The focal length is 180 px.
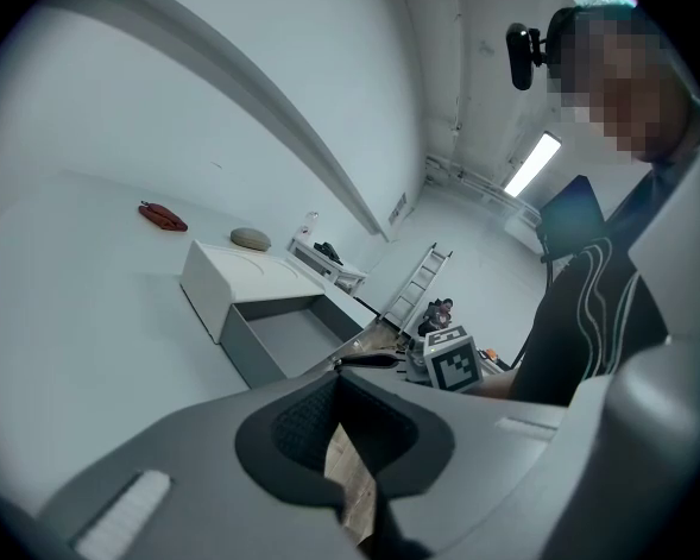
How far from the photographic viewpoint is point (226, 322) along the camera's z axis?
172 mm

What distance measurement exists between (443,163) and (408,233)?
1454 millimetres

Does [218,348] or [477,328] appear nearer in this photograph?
[218,348]

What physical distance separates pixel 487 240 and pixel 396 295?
212.7 centimetres

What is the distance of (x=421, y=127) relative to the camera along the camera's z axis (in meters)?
1.928

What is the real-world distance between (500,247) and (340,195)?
325.7cm

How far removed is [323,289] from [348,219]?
6.202ft

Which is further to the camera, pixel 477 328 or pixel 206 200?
pixel 477 328

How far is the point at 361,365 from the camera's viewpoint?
0.244 metres

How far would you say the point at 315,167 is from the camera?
127.8cm

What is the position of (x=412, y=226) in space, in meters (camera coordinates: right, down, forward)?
(1.280, -1.091, 3.493)

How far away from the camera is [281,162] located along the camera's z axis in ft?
3.374

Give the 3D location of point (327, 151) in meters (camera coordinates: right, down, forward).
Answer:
(-0.155, -0.930, 1.141)

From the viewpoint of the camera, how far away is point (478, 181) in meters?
2.538

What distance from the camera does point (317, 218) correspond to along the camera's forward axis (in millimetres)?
1655

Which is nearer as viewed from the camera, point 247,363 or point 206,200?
point 247,363

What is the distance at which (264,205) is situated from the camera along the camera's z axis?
3.674ft

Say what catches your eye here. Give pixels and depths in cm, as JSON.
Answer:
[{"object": "box", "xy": [219, 283], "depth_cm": 17.3}]
